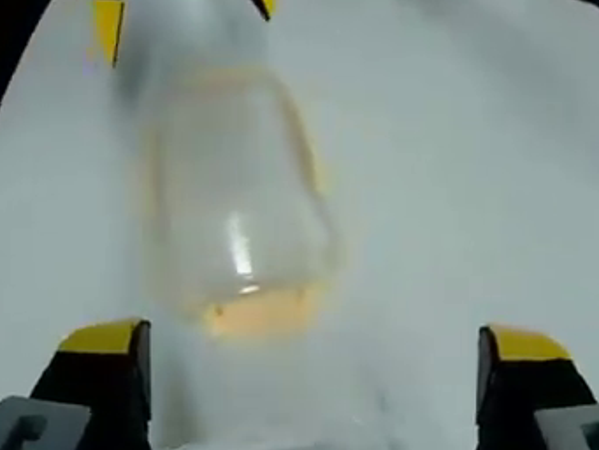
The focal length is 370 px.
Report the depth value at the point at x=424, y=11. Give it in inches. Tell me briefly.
About 15.9 inches.
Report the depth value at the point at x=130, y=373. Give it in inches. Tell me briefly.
About 3.2 inches.
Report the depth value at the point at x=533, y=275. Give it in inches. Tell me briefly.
About 8.8 inches.
